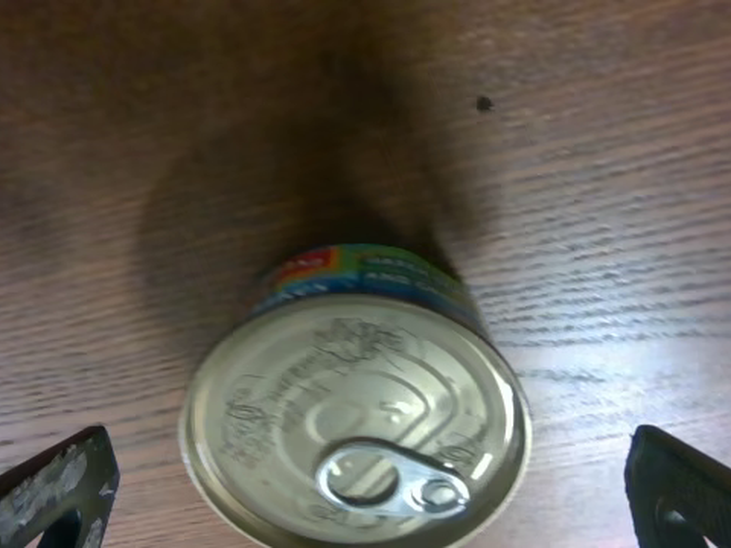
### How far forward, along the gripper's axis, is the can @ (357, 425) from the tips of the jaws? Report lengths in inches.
0.5 in

